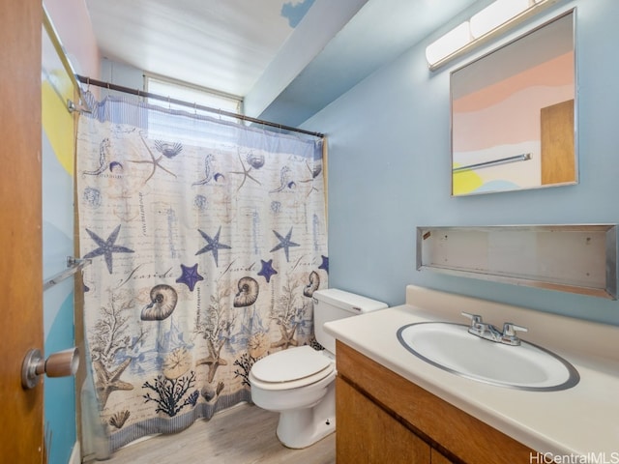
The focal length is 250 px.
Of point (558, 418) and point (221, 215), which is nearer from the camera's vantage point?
point (558, 418)

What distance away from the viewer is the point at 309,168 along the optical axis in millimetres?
2010

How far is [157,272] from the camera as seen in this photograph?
1.46 meters

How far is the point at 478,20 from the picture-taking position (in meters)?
1.05

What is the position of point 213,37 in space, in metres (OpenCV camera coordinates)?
(-0.66, -1.34, 1.74)

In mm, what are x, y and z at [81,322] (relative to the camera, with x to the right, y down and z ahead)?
(-1155, 458, 1280)

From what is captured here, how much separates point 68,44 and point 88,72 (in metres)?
0.48

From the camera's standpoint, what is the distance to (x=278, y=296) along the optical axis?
73.5 inches

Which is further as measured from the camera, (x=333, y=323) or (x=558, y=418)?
(x=333, y=323)

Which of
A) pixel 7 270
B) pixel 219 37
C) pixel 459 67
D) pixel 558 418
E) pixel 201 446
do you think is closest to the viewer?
pixel 7 270

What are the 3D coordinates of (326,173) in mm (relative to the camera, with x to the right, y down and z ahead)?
(137, -475, 2049)

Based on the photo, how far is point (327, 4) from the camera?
4.42 ft

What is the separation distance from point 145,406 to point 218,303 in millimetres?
666

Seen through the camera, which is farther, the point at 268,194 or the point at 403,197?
the point at 268,194

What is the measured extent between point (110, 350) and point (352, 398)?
129cm

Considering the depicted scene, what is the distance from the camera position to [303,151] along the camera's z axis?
6.50 feet

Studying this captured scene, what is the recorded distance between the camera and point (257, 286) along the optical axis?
5.86ft

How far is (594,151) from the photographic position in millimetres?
821

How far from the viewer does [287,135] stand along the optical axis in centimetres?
192

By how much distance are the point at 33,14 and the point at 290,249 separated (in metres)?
1.58

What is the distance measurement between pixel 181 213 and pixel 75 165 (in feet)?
1.71

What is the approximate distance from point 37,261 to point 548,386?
1.20 metres

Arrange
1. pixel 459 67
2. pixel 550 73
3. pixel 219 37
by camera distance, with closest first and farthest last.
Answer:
1. pixel 550 73
2. pixel 459 67
3. pixel 219 37
